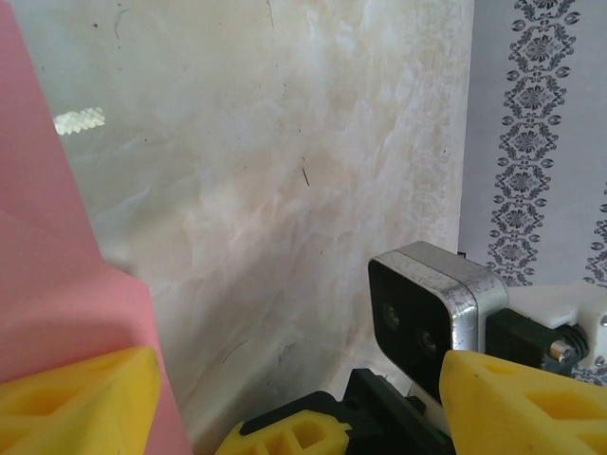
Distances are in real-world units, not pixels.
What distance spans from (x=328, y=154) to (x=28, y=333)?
0.444 feet

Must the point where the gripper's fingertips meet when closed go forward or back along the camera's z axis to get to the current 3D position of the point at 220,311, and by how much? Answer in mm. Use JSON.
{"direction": "forward", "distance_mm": 33}

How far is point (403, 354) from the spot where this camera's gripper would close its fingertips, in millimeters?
46

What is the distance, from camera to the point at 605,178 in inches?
19.10

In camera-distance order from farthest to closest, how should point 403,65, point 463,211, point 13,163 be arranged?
point 463,211
point 403,65
point 13,163

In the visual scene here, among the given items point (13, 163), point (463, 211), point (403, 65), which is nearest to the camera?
point (13, 163)

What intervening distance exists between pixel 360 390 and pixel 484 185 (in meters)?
0.510

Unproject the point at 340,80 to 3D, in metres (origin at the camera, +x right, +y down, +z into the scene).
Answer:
(0.020, -0.071, 0.176)

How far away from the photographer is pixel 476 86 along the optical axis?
50.4 centimetres

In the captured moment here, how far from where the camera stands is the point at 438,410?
131mm

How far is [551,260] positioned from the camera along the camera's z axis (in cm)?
56.0

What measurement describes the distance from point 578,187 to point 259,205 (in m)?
0.543

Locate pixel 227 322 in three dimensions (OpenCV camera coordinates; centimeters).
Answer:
(-2.5, 3.2, 13.1)

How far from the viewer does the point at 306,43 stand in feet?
0.487

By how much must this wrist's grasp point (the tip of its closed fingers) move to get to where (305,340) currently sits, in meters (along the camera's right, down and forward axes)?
(0.003, 0.020, 0.090)

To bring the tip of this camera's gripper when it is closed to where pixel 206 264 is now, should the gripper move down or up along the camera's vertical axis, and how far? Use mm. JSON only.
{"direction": "up", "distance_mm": 23}

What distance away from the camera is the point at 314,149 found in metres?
0.165

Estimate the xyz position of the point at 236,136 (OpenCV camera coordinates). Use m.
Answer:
(-0.020, -0.031, 0.122)

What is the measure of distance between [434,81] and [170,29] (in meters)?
0.282

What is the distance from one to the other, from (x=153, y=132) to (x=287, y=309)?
0.320 feet

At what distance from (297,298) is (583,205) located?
1.724 feet

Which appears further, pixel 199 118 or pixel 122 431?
pixel 199 118

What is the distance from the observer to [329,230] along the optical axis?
188 millimetres

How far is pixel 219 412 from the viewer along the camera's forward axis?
134mm

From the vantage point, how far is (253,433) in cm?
12.2

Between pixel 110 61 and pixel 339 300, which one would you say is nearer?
pixel 110 61
